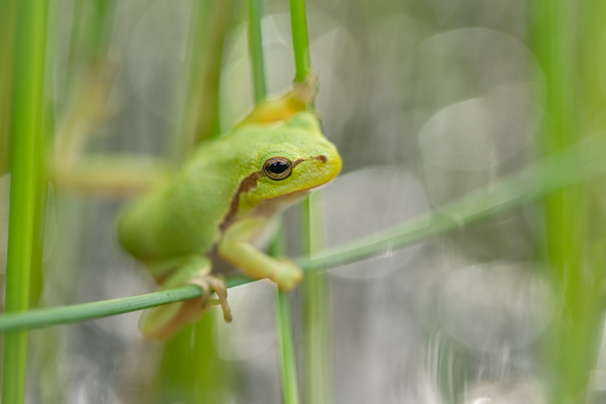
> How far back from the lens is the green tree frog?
approximately 0.114 m
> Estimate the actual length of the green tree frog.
approximately 0.045 m
